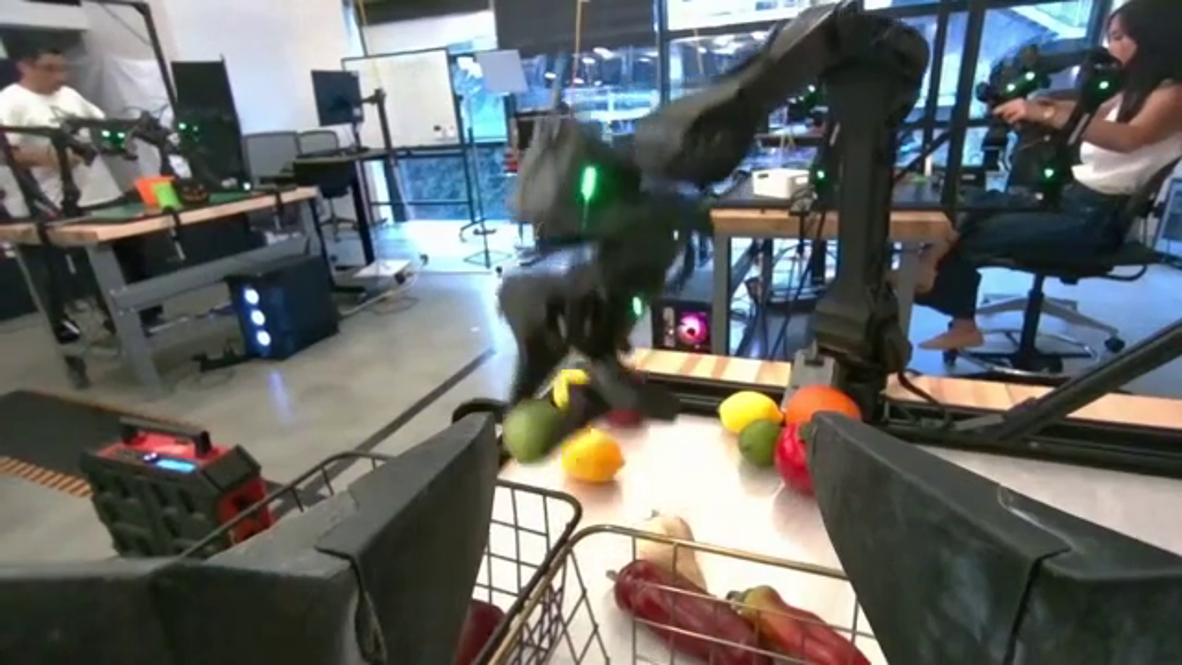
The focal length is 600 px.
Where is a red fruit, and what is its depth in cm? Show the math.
Position in the image: (789, 446)
Edge pixels: (786, 426), (796, 489)
Apparent size = √((796 − 786)² + (489 − 426)²) = 64 px
Physical size ≈ 6.1 cm
Distance = focal length × physical size / apparent size = 600 × 6.1 / 64 = 57.2 cm
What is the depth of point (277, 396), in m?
2.893
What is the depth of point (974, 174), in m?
2.400
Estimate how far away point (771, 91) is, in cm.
46.4
